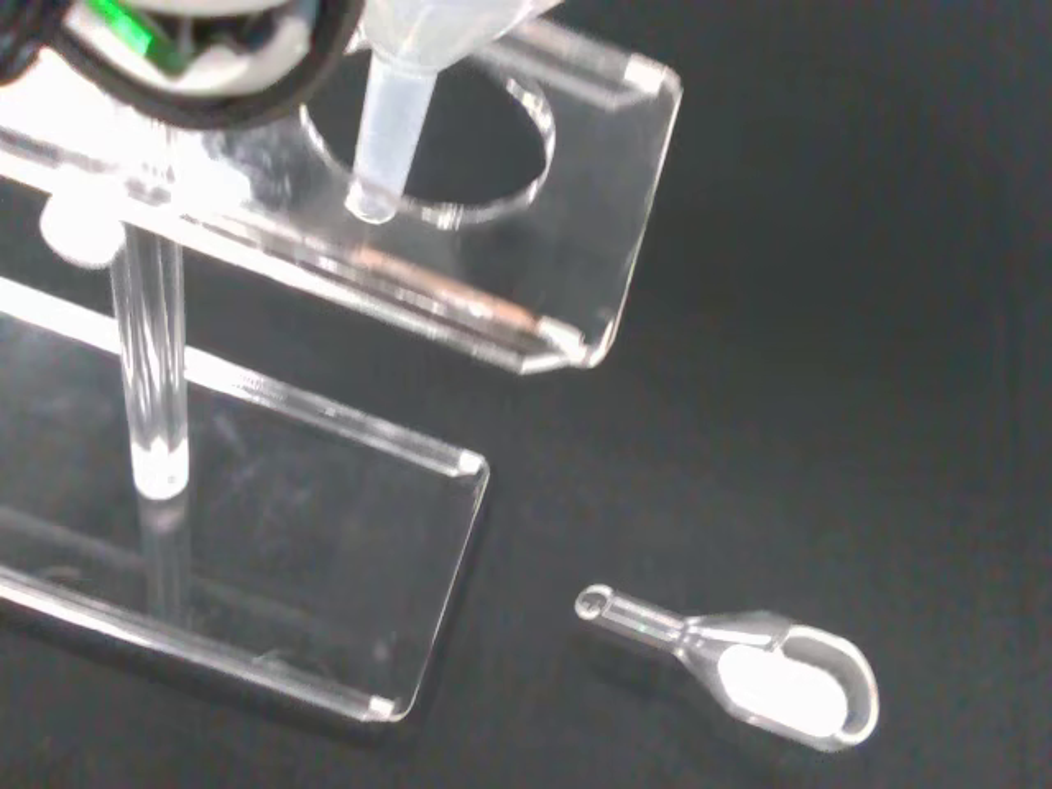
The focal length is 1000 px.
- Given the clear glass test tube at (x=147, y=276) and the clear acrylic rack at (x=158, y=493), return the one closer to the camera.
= clear glass test tube
